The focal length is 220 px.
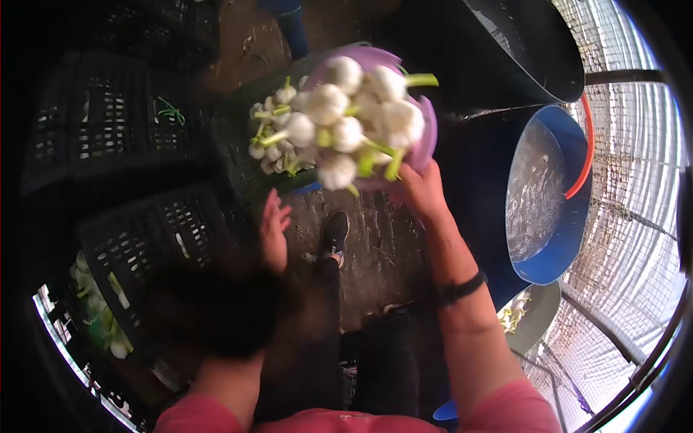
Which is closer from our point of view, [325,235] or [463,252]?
[463,252]

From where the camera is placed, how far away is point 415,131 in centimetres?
26.0

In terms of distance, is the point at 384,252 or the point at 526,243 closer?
the point at 526,243

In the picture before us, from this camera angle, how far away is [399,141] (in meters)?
0.27

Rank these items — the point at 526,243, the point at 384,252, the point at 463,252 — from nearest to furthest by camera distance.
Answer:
1. the point at 463,252
2. the point at 526,243
3. the point at 384,252

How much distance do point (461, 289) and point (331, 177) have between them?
0.25m

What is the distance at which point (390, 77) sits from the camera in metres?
0.24

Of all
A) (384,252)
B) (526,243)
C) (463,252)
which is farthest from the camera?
(384,252)

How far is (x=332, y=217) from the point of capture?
849 mm

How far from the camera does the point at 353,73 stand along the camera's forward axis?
0.820 ft

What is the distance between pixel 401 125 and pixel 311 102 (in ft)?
0.42

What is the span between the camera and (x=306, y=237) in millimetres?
868

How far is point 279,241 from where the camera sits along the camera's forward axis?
0.38 meters

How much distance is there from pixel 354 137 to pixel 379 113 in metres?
0.04

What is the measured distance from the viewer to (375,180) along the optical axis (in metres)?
0.38

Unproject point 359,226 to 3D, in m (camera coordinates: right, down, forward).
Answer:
(0.009, 0.012, 0.878)

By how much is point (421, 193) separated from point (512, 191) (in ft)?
1.73

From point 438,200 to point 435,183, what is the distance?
26 millimetres

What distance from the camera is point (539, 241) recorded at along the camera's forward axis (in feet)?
2.18

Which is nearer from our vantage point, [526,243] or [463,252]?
[463,252]

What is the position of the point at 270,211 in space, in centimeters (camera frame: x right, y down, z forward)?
(-16.1, -2.2, 39.2)

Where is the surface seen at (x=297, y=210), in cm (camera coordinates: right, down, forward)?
(-22.9, -4.9, 83.2)

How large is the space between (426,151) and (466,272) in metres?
0.18
